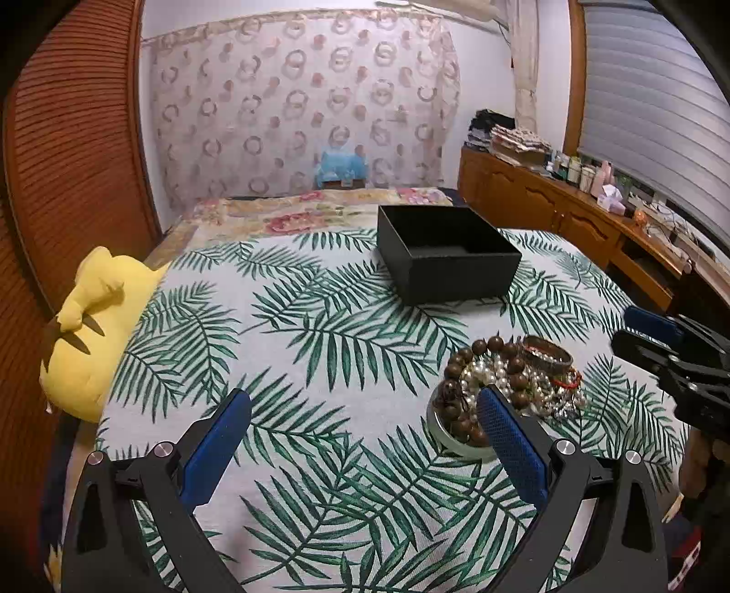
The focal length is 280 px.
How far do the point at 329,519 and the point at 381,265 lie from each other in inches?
10.64

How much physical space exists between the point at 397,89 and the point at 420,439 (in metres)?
2.21

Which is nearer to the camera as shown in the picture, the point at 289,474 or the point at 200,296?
the point at 289,474

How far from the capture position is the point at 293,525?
4.96 inches

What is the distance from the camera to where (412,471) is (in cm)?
15.6

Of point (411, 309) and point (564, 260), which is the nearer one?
point (411, 309)

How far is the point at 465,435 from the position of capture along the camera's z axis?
168mm

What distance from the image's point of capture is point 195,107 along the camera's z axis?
1327mm

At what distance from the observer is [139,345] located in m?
0.22

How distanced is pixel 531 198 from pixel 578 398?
1.61 meters

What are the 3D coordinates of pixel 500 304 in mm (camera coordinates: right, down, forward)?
(149, -7, 285)

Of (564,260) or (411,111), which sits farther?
(411,111)

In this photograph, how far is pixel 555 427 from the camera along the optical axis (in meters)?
0.17

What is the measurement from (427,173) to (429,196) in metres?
0.81

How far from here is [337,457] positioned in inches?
6.41

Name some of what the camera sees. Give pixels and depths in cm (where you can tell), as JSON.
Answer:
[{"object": "yellow plush toy", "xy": [91, 319]}, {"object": "open black box", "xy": [447, 256], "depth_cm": 24.2}, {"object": "leaf-print cloth", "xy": [320, 347], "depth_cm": 23.3}, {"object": "blue plush", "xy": [342, 164], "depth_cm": 185.8}, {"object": "brown wooden bead bracelet", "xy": [484, 351]}, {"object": "wooden sideboard", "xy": [570, 215], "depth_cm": 110.1}]

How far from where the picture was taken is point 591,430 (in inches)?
6.49

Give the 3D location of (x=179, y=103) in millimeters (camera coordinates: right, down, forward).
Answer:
(-1335, -1489, 1253)
